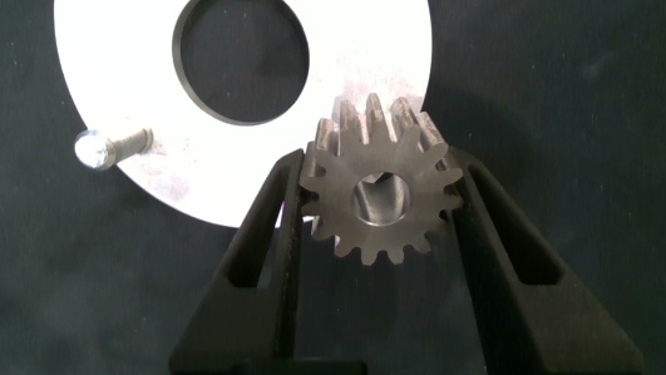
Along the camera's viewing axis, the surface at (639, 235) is 17.0 centimeters out.
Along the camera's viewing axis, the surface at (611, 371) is 6.1 centimeters out.
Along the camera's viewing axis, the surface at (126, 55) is 14.9 centimeters out.
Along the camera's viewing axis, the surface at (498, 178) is 16.5 centimeters out.
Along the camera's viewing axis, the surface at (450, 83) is 15.2 centimeters out.
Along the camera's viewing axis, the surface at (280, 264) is 8.1 centimeters out.
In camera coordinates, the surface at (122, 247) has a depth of 18.9 centimeters.
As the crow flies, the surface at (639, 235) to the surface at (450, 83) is 10.5 centimeters.
